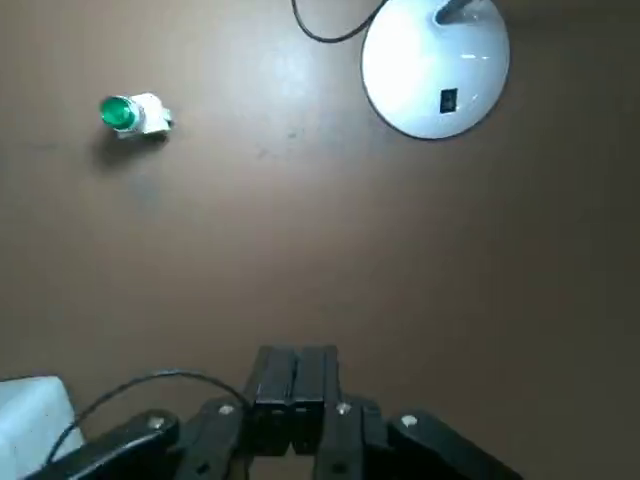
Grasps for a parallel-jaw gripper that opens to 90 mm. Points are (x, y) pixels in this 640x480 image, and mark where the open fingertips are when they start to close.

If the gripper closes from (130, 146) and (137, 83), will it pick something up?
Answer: Yes

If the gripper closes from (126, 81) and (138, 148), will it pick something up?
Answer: Yes

